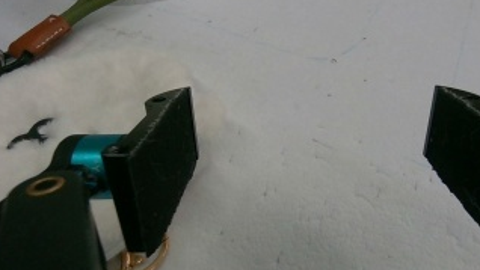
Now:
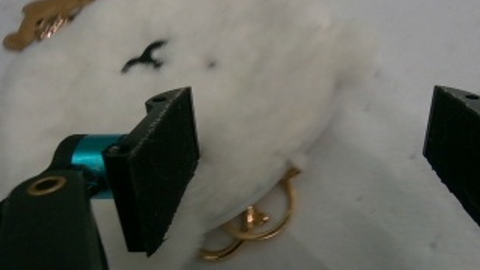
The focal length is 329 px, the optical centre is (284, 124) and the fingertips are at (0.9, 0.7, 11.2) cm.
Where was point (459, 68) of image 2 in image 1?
[302, 122]
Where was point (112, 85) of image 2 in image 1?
out of view
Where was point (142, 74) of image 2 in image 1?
[27, 148]
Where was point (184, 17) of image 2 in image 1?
[70, 97]
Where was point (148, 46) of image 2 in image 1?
[35, 124]
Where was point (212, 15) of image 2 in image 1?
[96, 94]
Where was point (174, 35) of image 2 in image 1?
[60, 113]
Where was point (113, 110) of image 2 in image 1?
out of view
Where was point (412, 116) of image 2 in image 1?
[265, 162]
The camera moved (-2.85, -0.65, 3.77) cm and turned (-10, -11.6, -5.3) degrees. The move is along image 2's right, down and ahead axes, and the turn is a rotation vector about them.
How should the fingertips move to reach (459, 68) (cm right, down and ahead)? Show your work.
Match in image 1: (302, 122)
Lens distortion: small
Without the rotation = (302, 122) rotated by (10, 11.6, 5.3) degrees = (374, 68)
Disparity in x = 374 - 459 = -85 px
Pixels from centre = 374 - 284 = 90 px
Depth = (focal length · move right - pixels from centre · move ahead) / disparity = (329 · (-2.85) - 90 · 3.77) / (-85) = (-937.65 - 339.3) / (-85) = -1276.95 / (-85) = 15.0 cm
Right of the camera = (x - centre x) · depth / focal length = (459 - 284) · 15.0 / 329 = 8.0 cm
Down from the camera = (y - centre y) · depth / focal length = (68 - 124) · 15.0 / 329 = -2.6 cm
Offset = (right, down, depth) - fingertips = (8.0, -2.6, 15.0) - (0.9, 0.7, 11.2) = (7.1, -3.3, 3.8) cm
Between the fingers? no
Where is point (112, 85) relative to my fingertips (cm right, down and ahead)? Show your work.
Match in image 1: out of view, so can't triangulate
Depth ≈ 14.7 cm
Right of the camera = (x - centre x) · depth / focal length = (112 - 284) · 14.7 / 329 = -7.7 cm
Down from the camera = (y - centre y) · depth / focal length = (85 - 124) · 14.7 / 329 = -1.7 cm
Offset = (right, down, depth) - fingertips = (-7.7, -1.7, 14.7) - (0.9, 0.7, 11.2) = (-8.6, -2.4, 3.5) cm
Between the fingers? no
